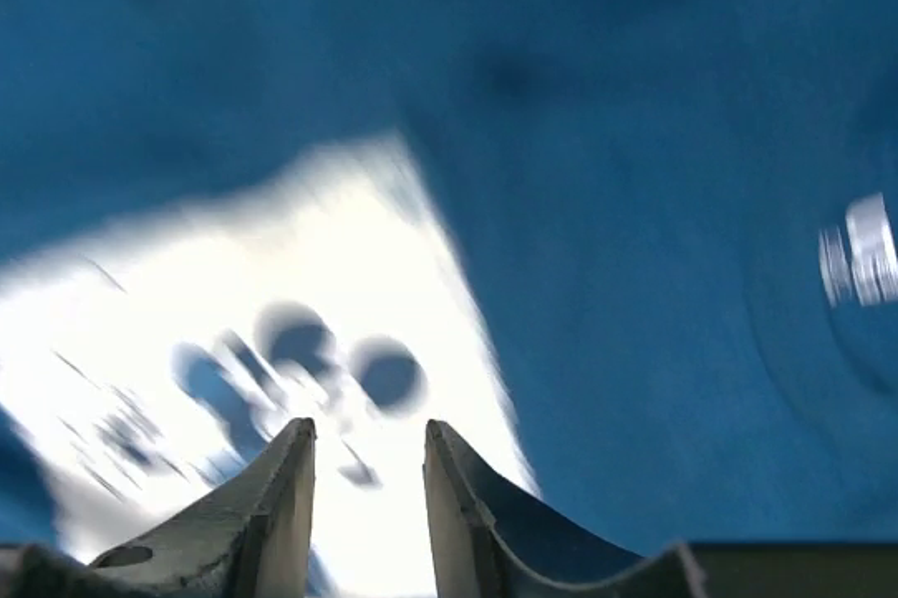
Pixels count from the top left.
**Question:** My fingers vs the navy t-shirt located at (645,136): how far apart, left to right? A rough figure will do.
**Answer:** right: 81 millimeters

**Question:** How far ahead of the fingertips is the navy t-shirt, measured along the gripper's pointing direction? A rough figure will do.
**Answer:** 86 millimeters

